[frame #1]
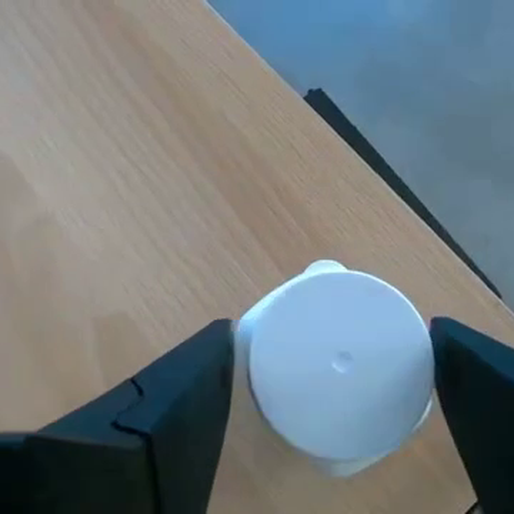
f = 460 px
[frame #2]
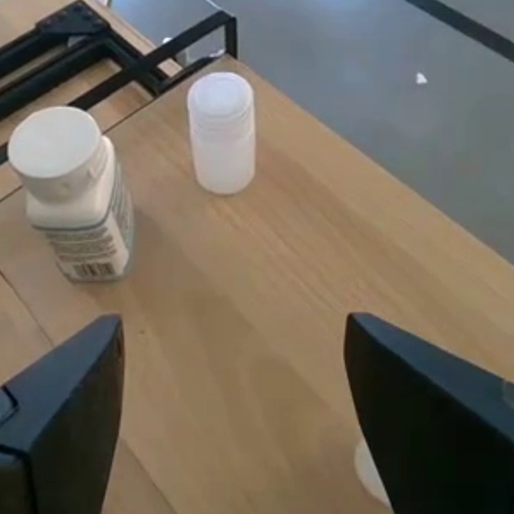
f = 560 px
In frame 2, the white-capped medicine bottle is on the left.
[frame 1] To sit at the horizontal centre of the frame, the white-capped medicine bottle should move left.
